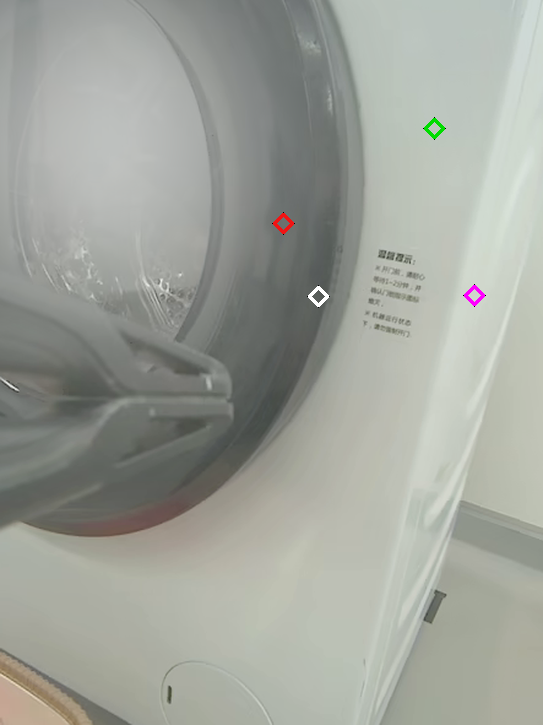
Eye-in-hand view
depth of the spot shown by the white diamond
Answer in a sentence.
Looking through the camera, the spot shown by the white diamond is about 0.371m away.
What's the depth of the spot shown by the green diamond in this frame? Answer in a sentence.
The distance between the camera and the spot shown by the green diamond comes out to 0.357m.
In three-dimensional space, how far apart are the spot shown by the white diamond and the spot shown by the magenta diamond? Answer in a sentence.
A straight line from the spot shown by the white diamond to the spot shown by the magenta diamond would be 0.105m long.
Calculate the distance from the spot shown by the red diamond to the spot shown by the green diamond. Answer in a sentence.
The spot shown by the red diamond and the spot shown by the green diamond sit about 0.098m from each other.
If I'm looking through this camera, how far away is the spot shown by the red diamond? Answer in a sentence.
The spot shown by the red diamond lies at roughly 0.379m from the camera.
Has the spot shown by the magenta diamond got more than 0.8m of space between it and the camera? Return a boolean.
False
